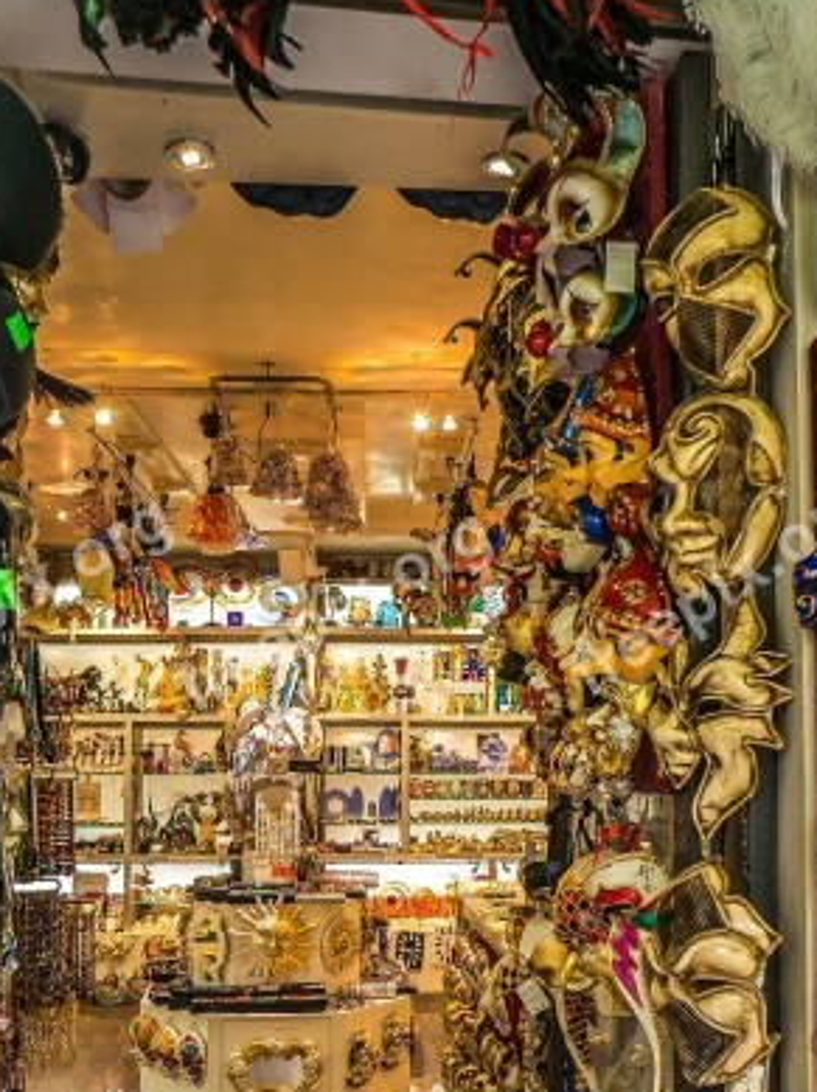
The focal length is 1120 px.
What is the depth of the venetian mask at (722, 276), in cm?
142.2
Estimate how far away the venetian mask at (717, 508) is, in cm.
142.0
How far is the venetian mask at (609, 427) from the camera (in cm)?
168.0
